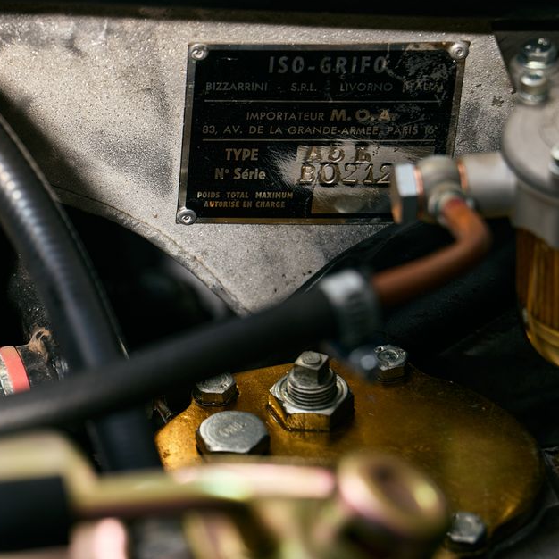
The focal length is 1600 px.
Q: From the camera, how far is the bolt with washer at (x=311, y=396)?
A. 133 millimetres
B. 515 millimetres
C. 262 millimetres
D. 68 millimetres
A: B.
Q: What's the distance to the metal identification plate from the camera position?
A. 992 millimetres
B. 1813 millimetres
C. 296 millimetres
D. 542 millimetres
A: D.
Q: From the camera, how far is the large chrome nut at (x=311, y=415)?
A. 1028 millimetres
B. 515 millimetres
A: B.
